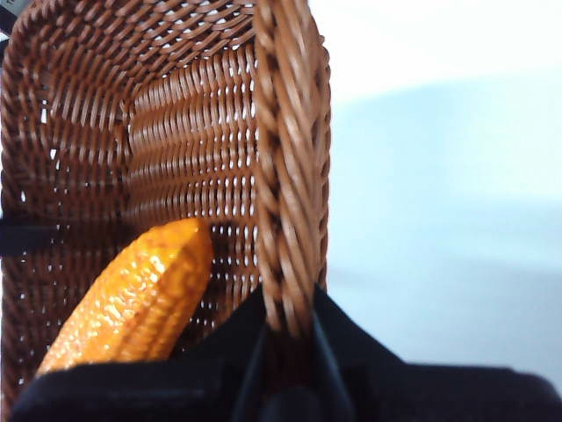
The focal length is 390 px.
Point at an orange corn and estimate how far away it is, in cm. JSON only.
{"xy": [132, 316], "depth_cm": 16.2}
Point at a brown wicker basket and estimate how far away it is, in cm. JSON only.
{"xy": [153, 112], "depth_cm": 23.9}
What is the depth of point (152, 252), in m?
0.17
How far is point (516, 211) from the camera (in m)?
0.28
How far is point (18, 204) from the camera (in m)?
0.22
